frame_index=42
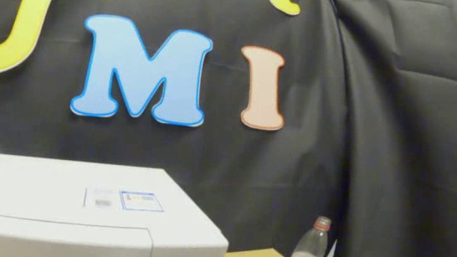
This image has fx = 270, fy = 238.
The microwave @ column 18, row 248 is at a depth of fifteen centimetres.
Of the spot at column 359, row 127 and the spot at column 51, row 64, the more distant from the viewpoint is the spot at column 359, row 127.
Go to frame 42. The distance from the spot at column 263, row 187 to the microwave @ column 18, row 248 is seventy-seven centimetres.
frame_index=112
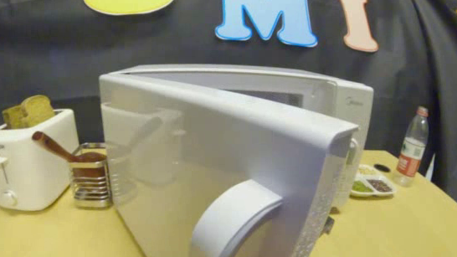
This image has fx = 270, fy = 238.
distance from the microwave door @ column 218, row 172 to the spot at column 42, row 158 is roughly thirty-nine centimetres
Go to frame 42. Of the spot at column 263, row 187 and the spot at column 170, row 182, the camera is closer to the spot at column 170, row 182.
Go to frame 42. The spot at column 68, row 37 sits fifty-seven centimetres from the camera.
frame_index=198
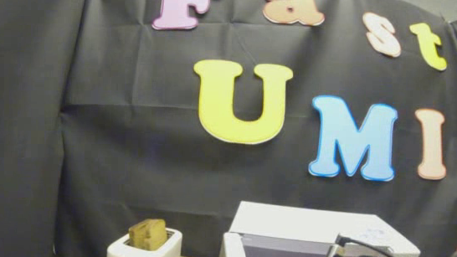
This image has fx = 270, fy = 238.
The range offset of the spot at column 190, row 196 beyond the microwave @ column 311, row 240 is forty-one centimetres.
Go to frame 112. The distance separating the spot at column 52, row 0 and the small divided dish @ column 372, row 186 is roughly one hundred eight centimetres.
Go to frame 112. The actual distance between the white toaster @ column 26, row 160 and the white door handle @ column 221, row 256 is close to forty-one centimetres.
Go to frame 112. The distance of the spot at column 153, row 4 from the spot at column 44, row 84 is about forty-four centimetres.
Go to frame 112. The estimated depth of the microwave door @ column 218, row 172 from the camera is fifteen centimetres.
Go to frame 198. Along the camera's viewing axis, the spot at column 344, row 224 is sixty-one centimetres out.
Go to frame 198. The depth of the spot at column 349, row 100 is ninety-nine centimetres.
